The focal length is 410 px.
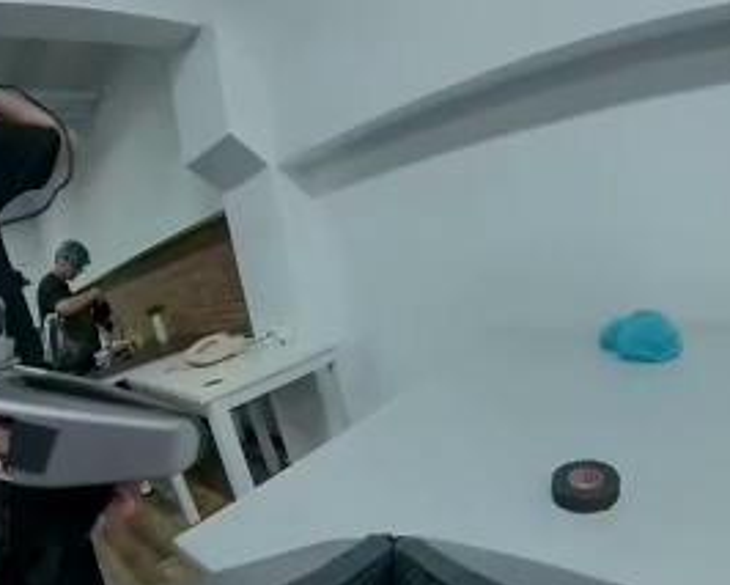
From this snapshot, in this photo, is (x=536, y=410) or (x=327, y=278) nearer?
(x=536, y=410)

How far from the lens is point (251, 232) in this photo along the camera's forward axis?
1.81 metres

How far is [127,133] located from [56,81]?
115.3 cm

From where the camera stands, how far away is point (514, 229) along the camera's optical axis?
1.22m

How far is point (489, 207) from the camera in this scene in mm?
1264

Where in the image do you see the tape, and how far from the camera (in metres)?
(583, 484), 0.367 metres

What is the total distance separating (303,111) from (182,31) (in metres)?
0.65

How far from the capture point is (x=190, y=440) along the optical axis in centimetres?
16.5

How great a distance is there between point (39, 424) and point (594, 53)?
4.254ft

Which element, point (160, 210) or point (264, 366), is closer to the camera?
point (264, 366)

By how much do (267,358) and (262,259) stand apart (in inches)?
20.12

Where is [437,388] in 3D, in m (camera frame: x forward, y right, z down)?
(0.812, 0.146, 0.193)

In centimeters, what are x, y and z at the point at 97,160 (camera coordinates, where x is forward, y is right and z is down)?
(316.2, -223.1, -113.1)

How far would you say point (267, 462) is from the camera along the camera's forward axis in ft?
6.90

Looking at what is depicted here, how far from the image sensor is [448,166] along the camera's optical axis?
133.5 centimetres

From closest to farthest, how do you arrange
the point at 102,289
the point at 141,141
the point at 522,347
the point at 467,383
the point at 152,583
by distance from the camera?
the point at 467,383
the point at 522,347
the point at 152,583
the point at 141,141
the point at 102,289

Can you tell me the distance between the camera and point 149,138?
250.5 cm

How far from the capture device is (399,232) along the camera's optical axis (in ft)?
4.95
